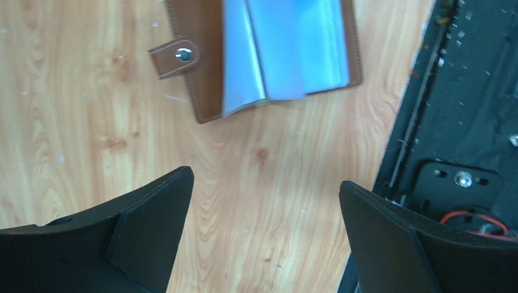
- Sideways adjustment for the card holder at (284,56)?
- right by 1.7 cm
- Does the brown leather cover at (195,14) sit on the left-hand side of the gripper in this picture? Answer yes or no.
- yes
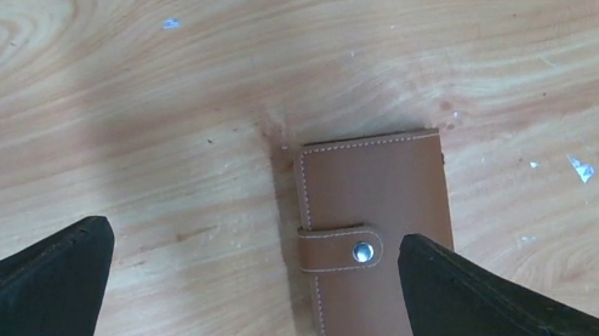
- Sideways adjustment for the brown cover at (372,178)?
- right by 5.9 cm
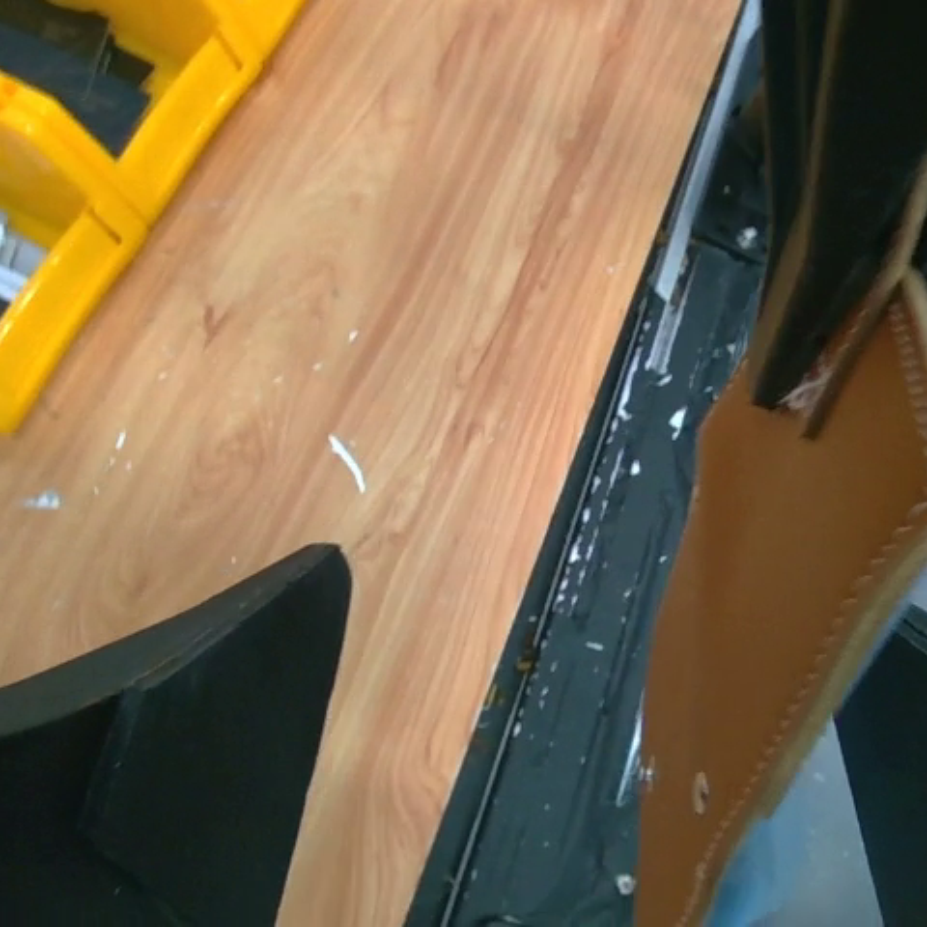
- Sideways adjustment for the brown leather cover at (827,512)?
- right by 3.2 cm
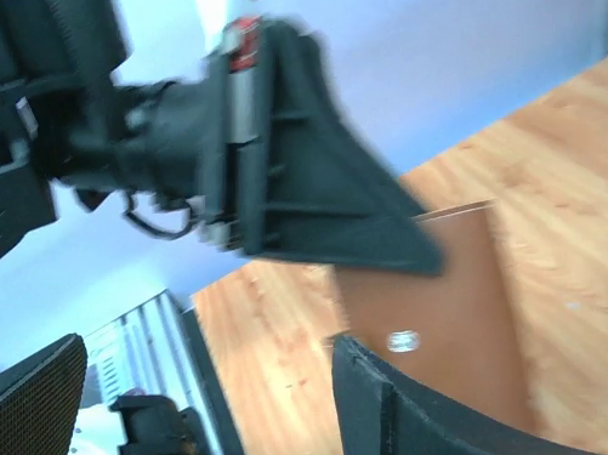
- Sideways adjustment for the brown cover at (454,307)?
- right by 9.9 cm
